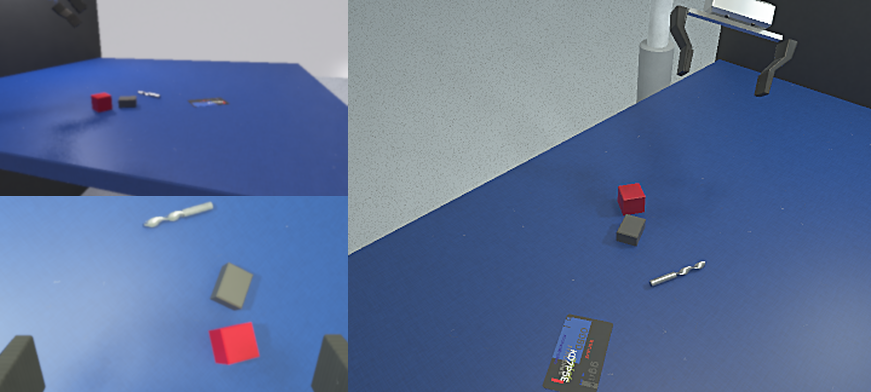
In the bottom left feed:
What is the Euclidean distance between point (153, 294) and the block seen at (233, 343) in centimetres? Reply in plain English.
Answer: They're about 8.8cm apart.
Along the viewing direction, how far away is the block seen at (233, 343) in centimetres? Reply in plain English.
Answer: Somewhere near 29.0cm.
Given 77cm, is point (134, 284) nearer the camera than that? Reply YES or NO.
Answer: YES
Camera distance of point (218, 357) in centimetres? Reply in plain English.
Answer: Roughly 30.6cm from the viewpoint.
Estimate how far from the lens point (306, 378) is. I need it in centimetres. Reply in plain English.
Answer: Around 34.0cm.
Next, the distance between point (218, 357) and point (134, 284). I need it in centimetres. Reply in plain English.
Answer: Close to 10.5cm.
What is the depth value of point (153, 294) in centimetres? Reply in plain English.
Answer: About 31.1cm from the camera.
